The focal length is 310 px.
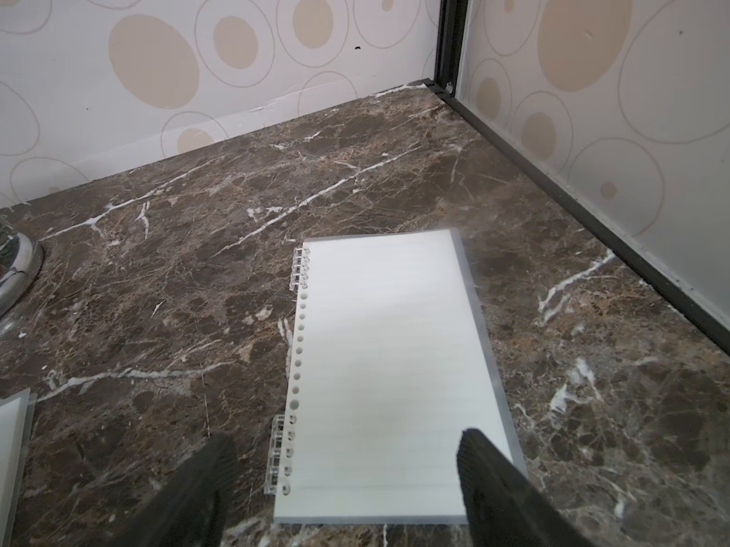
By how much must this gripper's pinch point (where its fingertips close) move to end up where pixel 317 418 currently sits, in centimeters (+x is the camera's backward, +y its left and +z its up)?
(-11.6, 2.8, -4.4)

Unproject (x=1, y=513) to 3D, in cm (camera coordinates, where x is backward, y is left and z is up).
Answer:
(-19.4, 24.9, -15.3)

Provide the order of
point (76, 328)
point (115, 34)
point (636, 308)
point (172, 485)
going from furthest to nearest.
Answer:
point (115, 34)
point (76, 328)
point (636, 308)
point (172, 485)

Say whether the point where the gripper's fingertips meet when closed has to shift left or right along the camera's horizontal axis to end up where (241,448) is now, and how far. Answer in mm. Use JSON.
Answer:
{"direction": "left", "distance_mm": 81}

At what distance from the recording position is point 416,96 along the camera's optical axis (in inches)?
18.34

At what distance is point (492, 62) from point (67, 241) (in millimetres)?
606

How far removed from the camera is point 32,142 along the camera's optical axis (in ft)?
1.32

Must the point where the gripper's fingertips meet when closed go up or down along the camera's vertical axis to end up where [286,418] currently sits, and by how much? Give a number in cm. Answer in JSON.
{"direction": "down", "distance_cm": 4.5}

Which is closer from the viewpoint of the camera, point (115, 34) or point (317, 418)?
point (317, 418)

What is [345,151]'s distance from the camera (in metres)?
0.41

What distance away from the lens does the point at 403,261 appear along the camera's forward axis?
0.28m

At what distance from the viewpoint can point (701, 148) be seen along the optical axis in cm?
26.8

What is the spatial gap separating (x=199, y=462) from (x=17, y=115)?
1.879 ft

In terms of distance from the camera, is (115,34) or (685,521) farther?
(115,34)

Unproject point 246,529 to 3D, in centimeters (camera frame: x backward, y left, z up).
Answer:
(-18.3, 7.3, -14.6)

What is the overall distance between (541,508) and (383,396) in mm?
157

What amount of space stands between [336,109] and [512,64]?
24.7cm

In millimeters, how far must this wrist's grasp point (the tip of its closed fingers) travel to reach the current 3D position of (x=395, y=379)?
134

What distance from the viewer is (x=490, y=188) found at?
336 mm

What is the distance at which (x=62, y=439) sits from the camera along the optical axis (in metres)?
0.22

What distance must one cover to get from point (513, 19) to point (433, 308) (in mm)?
378

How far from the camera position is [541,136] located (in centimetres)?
40.9

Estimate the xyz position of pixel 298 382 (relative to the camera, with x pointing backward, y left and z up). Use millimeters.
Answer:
(-226, 50, -76)

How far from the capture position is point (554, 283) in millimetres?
265

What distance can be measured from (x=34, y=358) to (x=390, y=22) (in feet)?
1.91

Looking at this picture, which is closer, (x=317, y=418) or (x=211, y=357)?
(x=317, y=418)

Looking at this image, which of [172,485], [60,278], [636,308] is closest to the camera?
[172,485]
